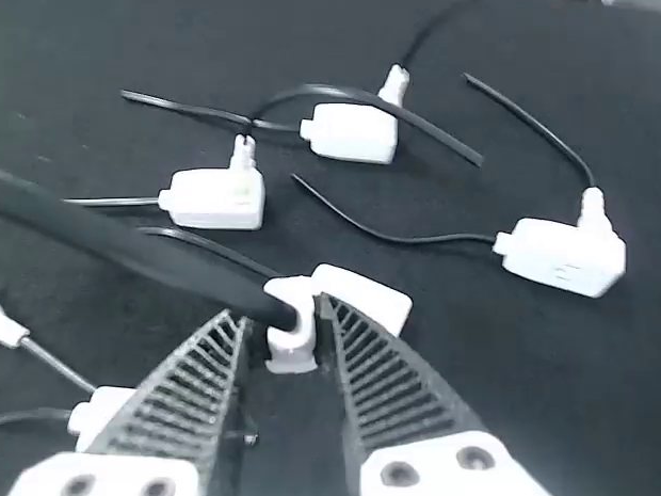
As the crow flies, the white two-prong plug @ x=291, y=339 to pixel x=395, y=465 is 0.050 meters.
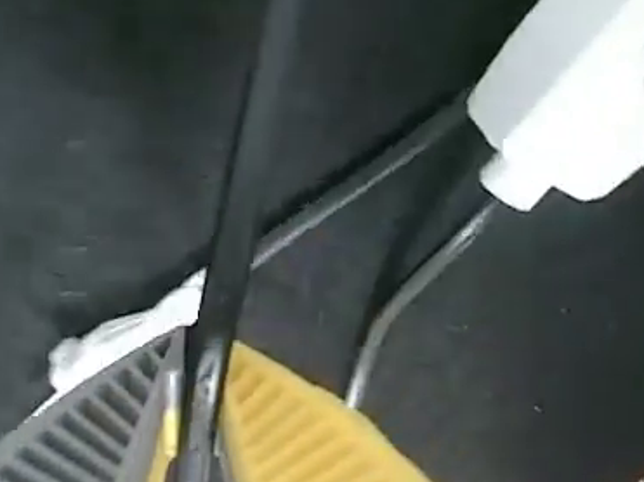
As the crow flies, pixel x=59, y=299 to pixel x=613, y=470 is 0.156 meters.
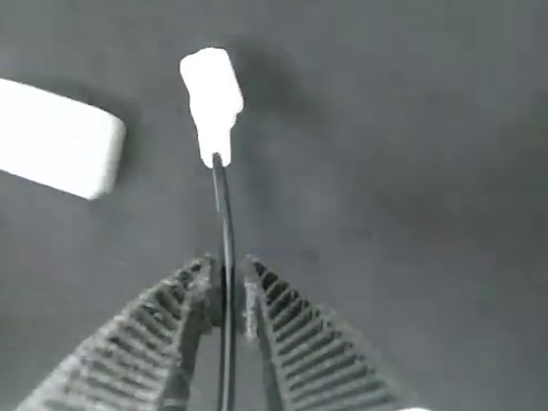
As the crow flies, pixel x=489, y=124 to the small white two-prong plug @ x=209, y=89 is 0.111 meters.
